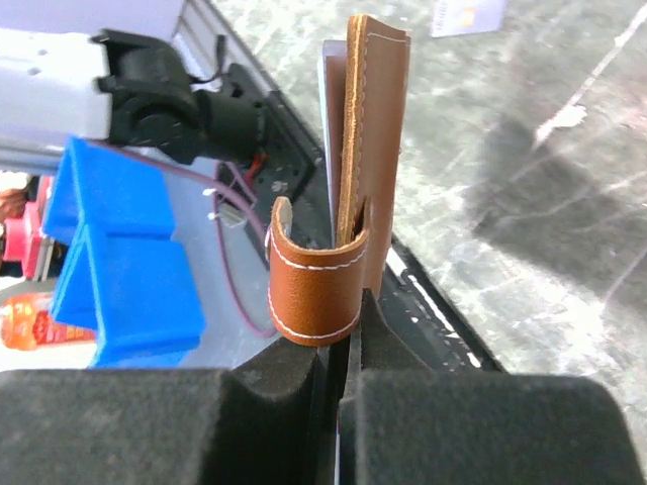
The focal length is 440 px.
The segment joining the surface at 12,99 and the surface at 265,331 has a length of 11 in.
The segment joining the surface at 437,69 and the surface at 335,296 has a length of 10 in.
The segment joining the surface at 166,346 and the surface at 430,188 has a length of 14 in.
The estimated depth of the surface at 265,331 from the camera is 17 in.
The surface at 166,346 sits 20 in from the camera.
